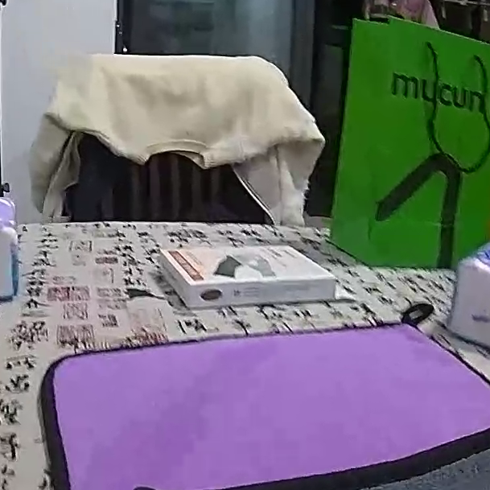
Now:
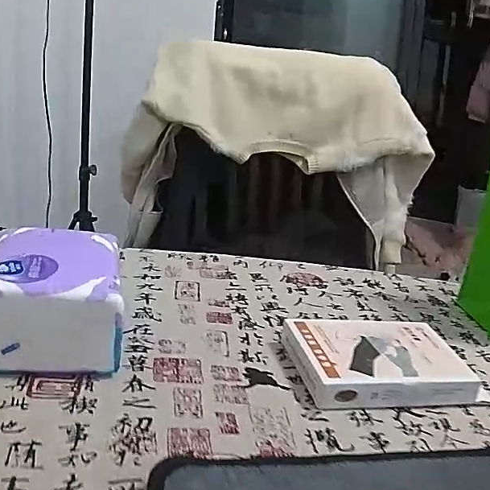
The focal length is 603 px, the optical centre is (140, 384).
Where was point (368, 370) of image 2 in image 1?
[230, 274]
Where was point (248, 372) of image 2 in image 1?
[129, 291]
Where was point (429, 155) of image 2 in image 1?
[319, 141]
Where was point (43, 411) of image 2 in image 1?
out of view
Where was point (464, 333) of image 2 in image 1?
[333, 259]
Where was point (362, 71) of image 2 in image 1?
[250, 69]
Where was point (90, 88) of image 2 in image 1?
out of view
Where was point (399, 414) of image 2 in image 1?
[262, 308]
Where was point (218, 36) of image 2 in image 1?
[118, 52]
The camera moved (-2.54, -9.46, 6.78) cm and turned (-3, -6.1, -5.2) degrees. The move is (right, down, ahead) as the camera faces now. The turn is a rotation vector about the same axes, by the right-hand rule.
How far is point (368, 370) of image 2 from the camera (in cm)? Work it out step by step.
Match in image 1: (230, 274)
Lens distortion: too large to triangulate
Estimated depth ≈ 39.3 cm
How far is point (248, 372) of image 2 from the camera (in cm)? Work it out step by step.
Match in image 1: (129, 291)
Lens distortion: small
Without the rotation = (129, 291) rotated by (3, 6.1, 5.2) degrees = (204, 260)
Disparity in y = 260 - 372 = -112 px
Pixels from centre = 260 - 384 = -124 px
Depth = (focal length · move down - pixels from centre · move ahead) / disparity = (603 · (-9.46) - (-124) · 6.78) / (-112) = (-5704.38 - (-840.72)) / (-112) = -4863.66 / (-112) = 43.4 cm
